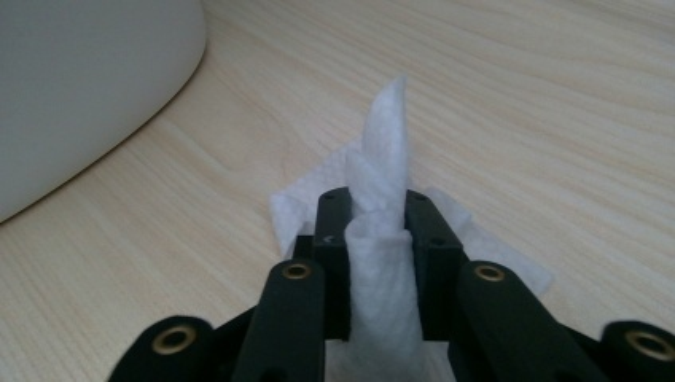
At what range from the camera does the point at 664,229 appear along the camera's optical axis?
4.40 inches

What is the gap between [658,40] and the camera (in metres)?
0.154

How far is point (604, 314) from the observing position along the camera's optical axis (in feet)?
0.329

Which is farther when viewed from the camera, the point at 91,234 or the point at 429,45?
the point at 429,45

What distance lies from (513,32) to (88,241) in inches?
7.79

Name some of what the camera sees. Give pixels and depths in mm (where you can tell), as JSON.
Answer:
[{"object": "crumpled white paper tissue", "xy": [381, 239]}, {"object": "bin wall", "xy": [88, 88], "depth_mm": 116}]

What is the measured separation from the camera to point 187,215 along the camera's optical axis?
0.406 ft

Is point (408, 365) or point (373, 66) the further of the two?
point (373, 66)

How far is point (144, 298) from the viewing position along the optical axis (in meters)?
0.110

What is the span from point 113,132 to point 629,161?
0.633ft

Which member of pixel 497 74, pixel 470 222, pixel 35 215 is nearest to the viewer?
pixel 470 222

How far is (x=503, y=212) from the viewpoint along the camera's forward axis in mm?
118

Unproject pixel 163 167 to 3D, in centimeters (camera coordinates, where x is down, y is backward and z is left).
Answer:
(-0.9, -13.4, 6.8)

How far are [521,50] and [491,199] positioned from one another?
81 millimetres

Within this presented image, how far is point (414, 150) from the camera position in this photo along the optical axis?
0.132 m

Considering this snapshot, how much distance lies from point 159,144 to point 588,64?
18.5cm

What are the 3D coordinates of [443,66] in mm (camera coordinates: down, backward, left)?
(-55, -153, -47)

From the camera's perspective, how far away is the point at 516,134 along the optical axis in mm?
133
